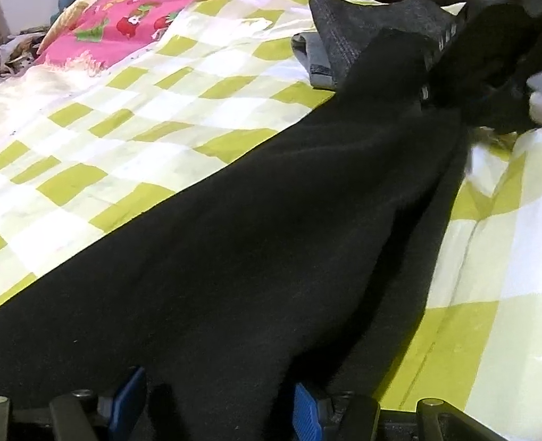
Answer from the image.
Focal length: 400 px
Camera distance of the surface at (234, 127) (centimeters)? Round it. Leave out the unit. 41
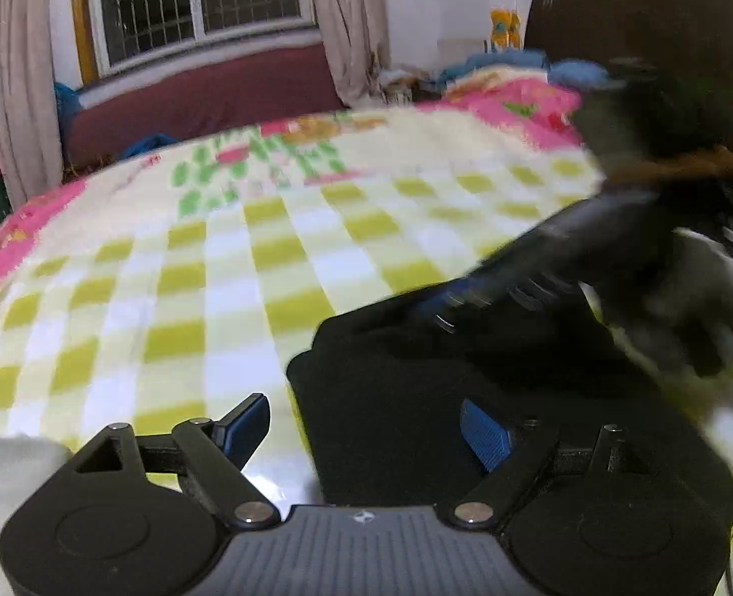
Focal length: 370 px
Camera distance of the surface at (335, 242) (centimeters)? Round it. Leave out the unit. 41
